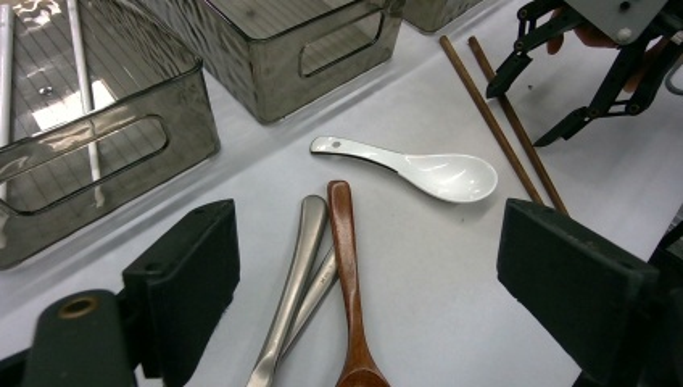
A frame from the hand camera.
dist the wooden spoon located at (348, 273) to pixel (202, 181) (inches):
4.8
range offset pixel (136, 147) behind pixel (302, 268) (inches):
1.5
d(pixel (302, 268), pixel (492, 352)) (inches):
4.8
